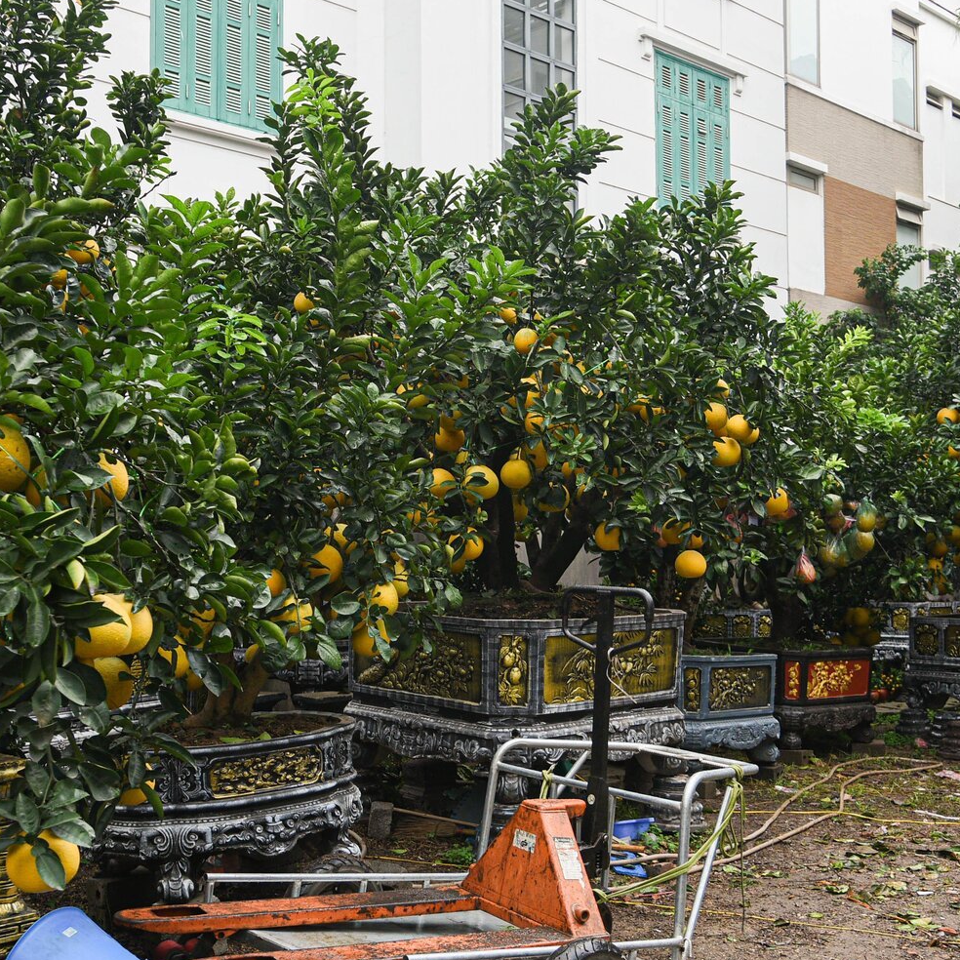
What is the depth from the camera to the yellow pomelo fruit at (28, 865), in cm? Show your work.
Edge pixels: (5, 860), (80, 860)
Real size across the view ≈ 16.5 cm
Apparent size = 80 - 5 = 75 px
Focal length ≈ 1210 px
Depth = focal length * real size / apparent size = 1210 * 16.5 / 75 = 266.2 cm
